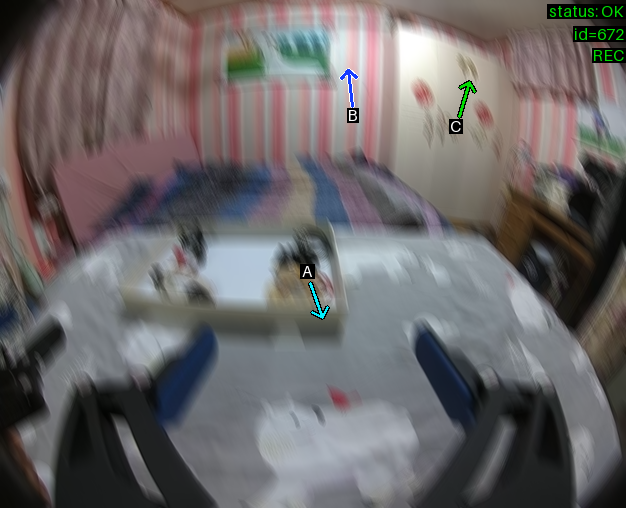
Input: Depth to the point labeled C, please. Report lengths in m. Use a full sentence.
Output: The point labeled C is at a depth of 1.603 m.
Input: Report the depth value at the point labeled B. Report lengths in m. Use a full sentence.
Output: As far as I can tell, the point labeled B is 2.122 m from the camera.
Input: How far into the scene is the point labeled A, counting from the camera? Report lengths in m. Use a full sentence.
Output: The distance from the camera to the point labeled A comes out to 0.292 m.
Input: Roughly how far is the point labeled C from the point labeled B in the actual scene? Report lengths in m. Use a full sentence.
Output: The segment joining the point labeled C and the point labeled B has a length of 1.367 m.
